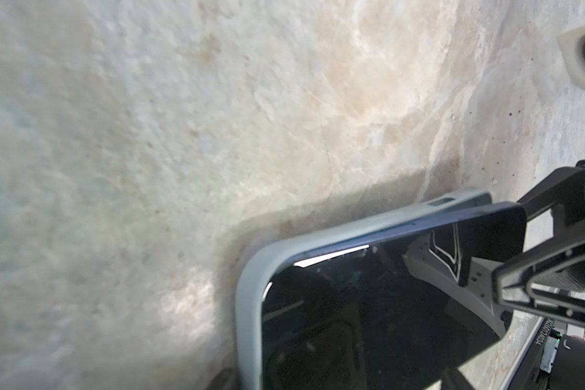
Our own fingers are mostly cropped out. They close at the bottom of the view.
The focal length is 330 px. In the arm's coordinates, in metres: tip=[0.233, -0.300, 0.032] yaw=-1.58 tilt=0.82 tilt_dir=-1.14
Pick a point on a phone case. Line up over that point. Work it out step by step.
Phone case: at (247, 355)
Where the gripper would land: (315, 372)
Offset right in the picture ≈ -0.019 m
Offset up in the picture ≈ 0.012 m
Picture right, in the arm's axes = (cos(yaw), sin(yaw)) = (cos(-1.58), sin(-1.58)) = (-0.009, -1.000)
Picture up, in the arm's axes = (-sin(yaw), cos(yaw)) = (1.000, -0.009)
Move = offset right * picture right + offset up * picture up = -0.019 * (-0.009, -1.000) + 0.012 * (1.000, -0.009) = (0.012, 0.019) m
New position = tip + move = (0.233, -0.300) + (0.012, 0.019) = (0.245, -0.281) m
Distance to move = sqrt(0.012^2 + 0.019^2) = 0.022 m
Already lined up (within 0.02 m)? 0.022 >= 0.02, so no
